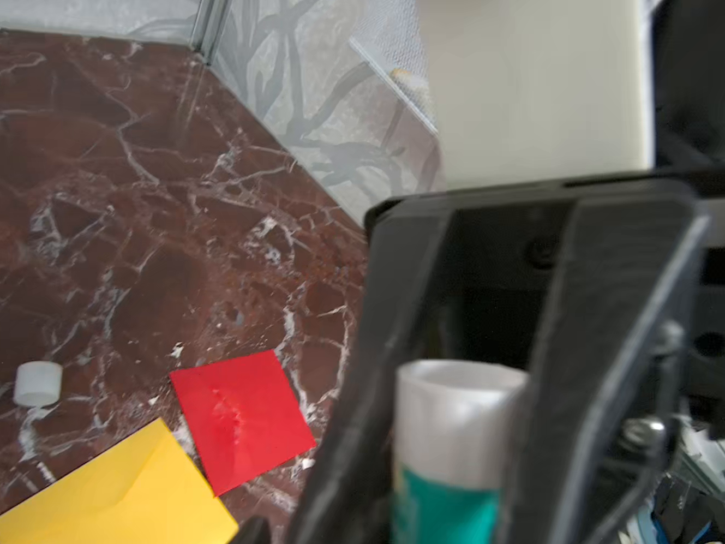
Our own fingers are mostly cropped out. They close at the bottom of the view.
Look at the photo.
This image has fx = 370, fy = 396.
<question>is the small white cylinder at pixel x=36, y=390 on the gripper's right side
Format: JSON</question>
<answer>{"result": false}</answer>
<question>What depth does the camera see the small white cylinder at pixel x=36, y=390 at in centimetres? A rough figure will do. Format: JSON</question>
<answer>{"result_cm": 25}</answer>
